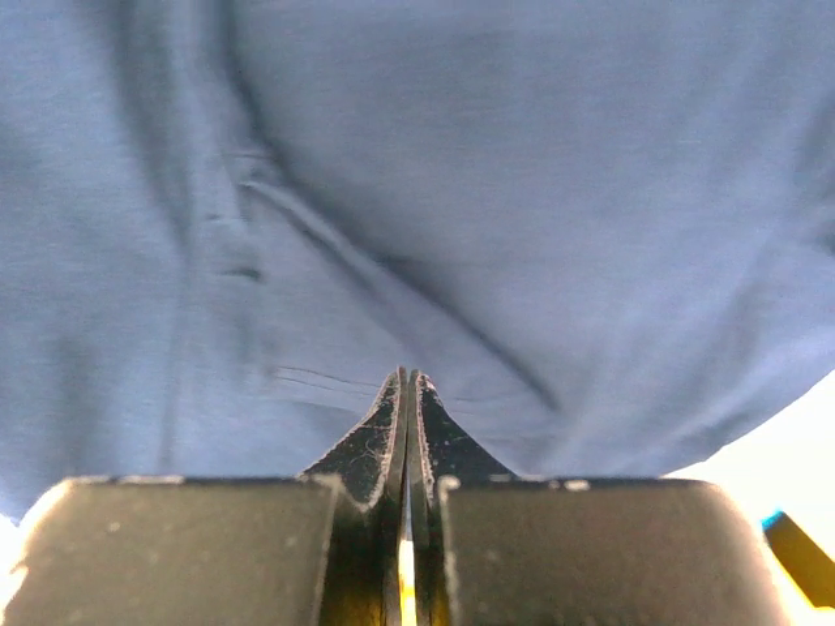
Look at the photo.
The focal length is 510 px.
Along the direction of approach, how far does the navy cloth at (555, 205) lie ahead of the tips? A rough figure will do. ~0.06 m
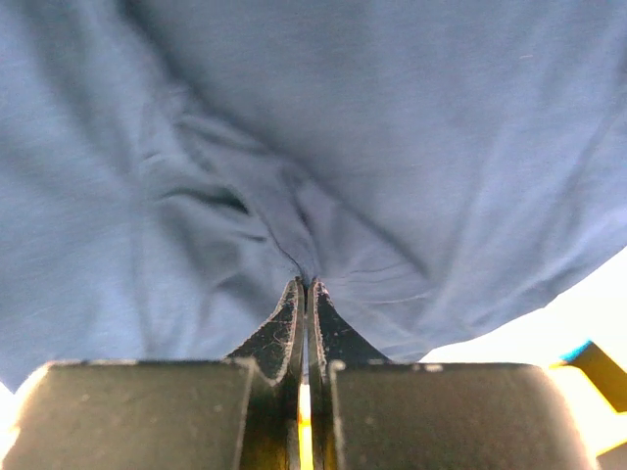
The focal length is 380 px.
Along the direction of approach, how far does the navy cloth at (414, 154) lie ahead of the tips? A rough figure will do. ~0.06 m
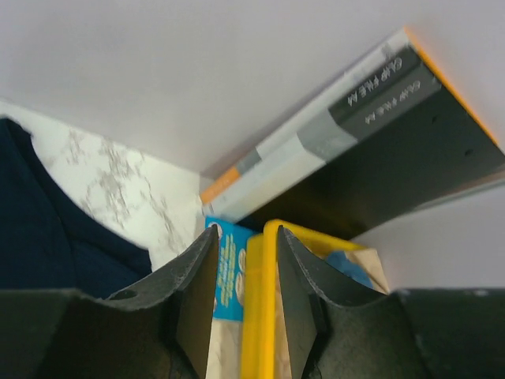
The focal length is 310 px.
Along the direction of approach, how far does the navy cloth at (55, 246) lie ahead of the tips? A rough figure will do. ~0.07 m
